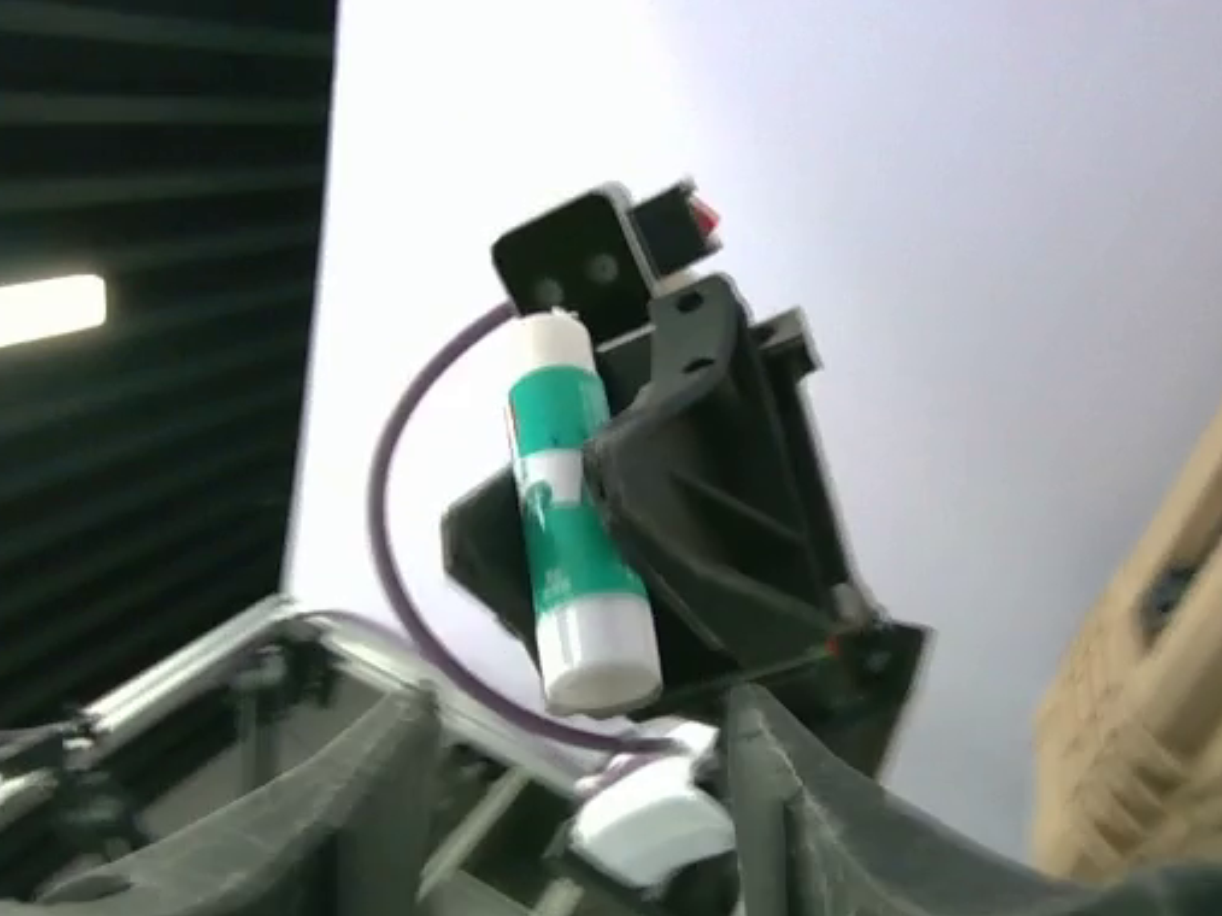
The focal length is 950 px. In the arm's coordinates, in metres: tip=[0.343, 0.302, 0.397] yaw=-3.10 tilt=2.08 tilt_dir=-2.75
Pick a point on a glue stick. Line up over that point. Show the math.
Glue stick: at (598, 647)
Spot straight below the gripper: (592, 704)
Gap right in the image ≈ 0.008 m
Gap up in the image ≈ -0.005 m (measured parallel to the ground, though from here the point appears above the landing spot)
Image right, in the arm's axes = (cos(yaw), sin(yaw)) = (cos(-3.10), sin(-3.10)) = (-0.999, -0.042)
Image up, in the arm's axes = (-sin(yaw), cos(yaw)) = (0.042, -0.999)
Move = gap right * image right + gap up * image up = 0.008 * (-0.999, -0.042) + (-0.005) * (0.042, -0.999) = (-0.008, 0.005) m
New position = tip + move = (0.343, 0.302) + (-0.008, 0.005) = (0.335, 0.307) m
Length of the move = sqrt((-0.008)^2 + 0.005^2) = 0.009 m
Lined up before the move (within 0.02 m)? 0.009 < 0.02, so yes
